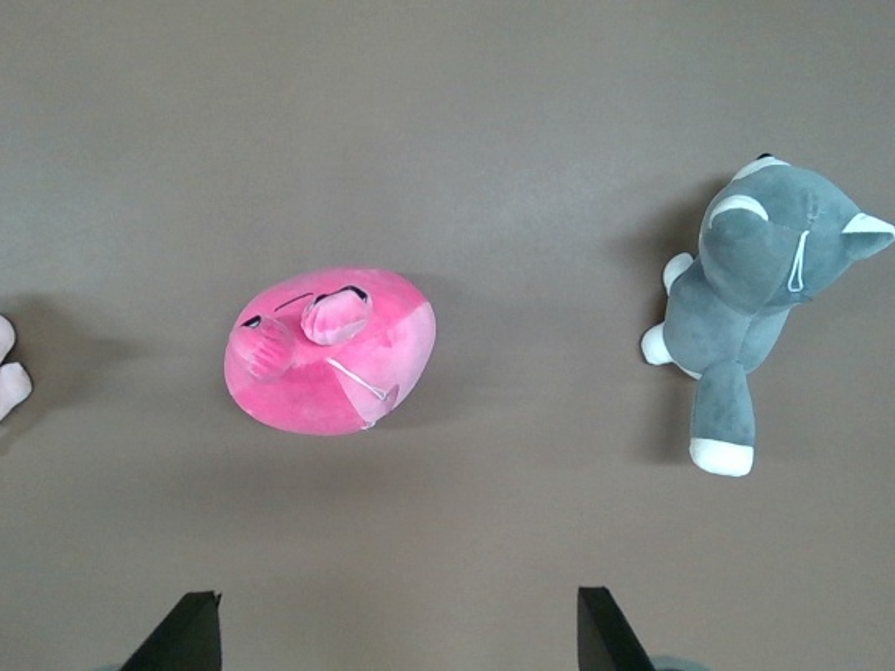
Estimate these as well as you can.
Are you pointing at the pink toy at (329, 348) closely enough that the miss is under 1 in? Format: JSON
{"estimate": false}
